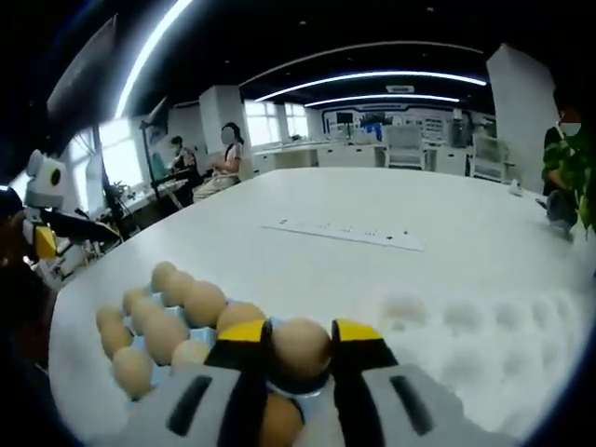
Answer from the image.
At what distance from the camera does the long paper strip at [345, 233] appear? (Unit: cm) 31.2 cm
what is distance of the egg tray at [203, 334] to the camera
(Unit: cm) 12.1 cm
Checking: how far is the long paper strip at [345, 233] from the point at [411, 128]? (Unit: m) 2.197 m
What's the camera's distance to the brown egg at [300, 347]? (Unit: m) 0.089 m
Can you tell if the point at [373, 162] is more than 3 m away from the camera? No
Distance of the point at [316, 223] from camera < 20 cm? No
